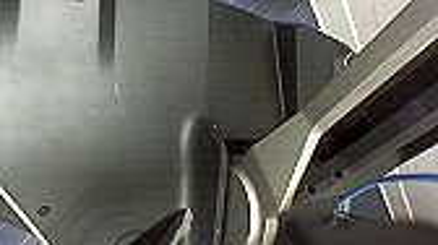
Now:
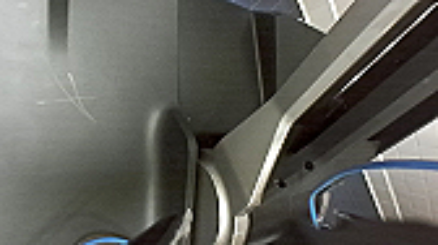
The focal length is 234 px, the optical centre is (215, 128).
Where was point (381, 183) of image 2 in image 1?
[395, 189]
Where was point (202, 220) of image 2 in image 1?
[232, 219]
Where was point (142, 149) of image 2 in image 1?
[175, 154]
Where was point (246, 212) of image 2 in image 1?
[275, 216]
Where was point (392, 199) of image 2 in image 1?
[405, 204]
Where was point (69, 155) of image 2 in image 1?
[113, 158]
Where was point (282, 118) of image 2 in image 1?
[314, 127]
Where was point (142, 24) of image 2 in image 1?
[177, 39]
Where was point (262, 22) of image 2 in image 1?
[282, 32]
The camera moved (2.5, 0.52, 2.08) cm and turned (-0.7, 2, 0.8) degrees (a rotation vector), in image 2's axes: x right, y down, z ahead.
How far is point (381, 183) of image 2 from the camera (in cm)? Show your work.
Same point in image 1: (395, 189)
Lens distortion: small
Corrected for the turn = (395, 189) rotated by (0.7, -2, -0.8) degrees = (383, 182)
Parallax in x = 383 - 381 = 2 px, too small to triangulate
Depth by eye ≈ 130.5 cm
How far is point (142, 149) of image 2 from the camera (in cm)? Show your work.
Same point in image 1: (175, 154)
Lens distortion: small
Corrected for the turn = (175, 154) rotated by (0.7, -2, -0.8) degrees = (167, 152)
Parallax in x = 167 - 142 = 25 px
Pixels from centre = 167 - 215 = -48 px
Depth = (focal length · move right - pixels from centre · move ahead) / parallax = (234 · 2.5 - (-48) · 2.08) / 25 = (585 - (-99.84)) / 25 = 684.84 / 25 = 27.4 cm
